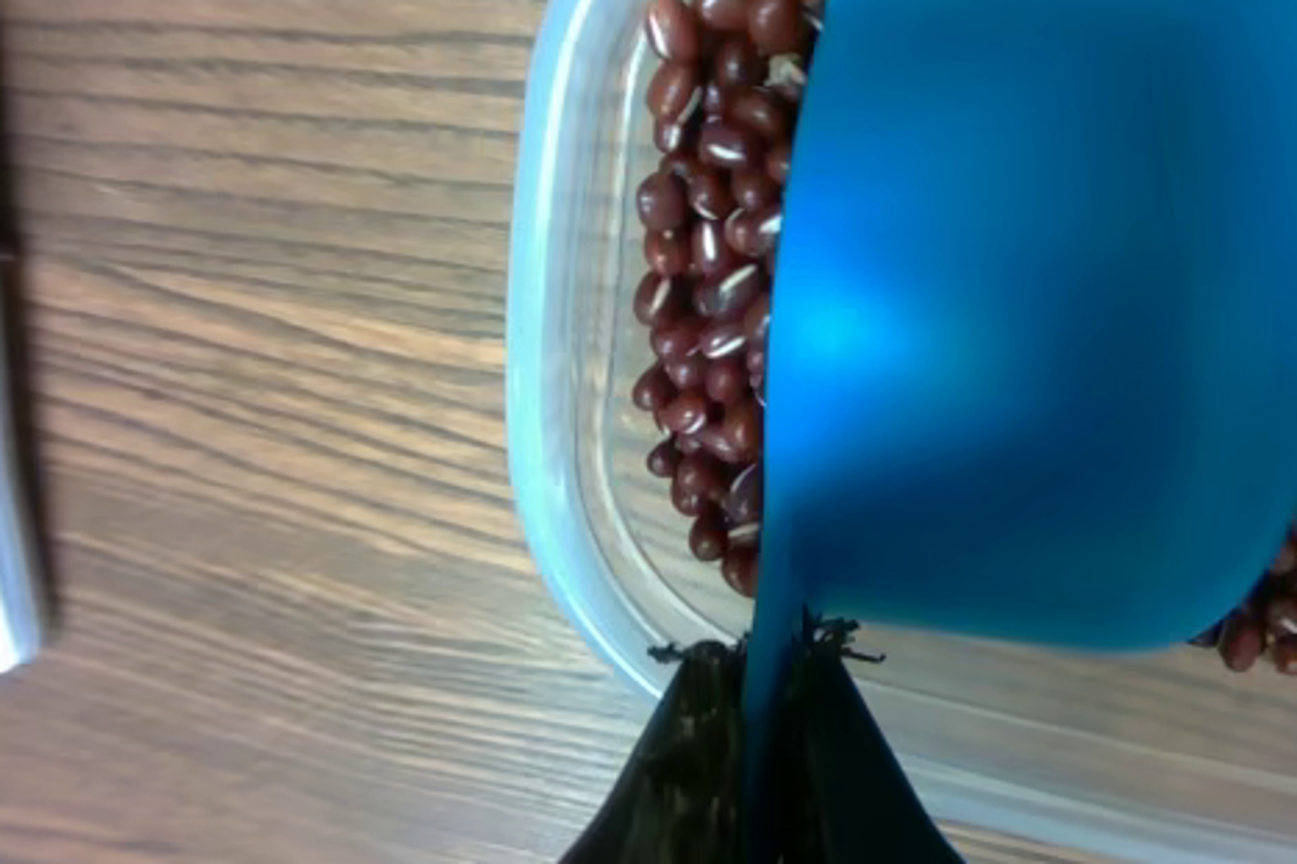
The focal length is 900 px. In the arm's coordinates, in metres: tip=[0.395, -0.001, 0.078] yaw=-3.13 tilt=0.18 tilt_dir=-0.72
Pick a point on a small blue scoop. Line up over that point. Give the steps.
Small blue scoop: pixel (1073, 234)
Spot straight below the gripper: (845, 407)
Gap right in the image: about 0.029 m
Gap up in the image: about 0.045 m
Image right, in the arm's axes = (cos(yaw), sin(yaw)) = (cos(-3.13), sin(-3.13)) = (-1.000, -0.012)
Image up, in the arm's axes = (-sin(yaw), cos(yaw)) = (0.012, -1.000)
Move = gap right * image right + gap up * image up = 0.029 * (-1.000, -0.012) + 0.045 * (0.012, -1.000) = (-0.028, -0.045) m
Goal = tip + move = (0.395, -0.001) + (-0.028, -0.045) = (0.367, -0.046) m
Length of the move = sqrt((-0.028)^2 + (-0.045)^2) = 0.053 m
Lined up before moving (within 0.02 m)? 0.053 >= 0.02, so no
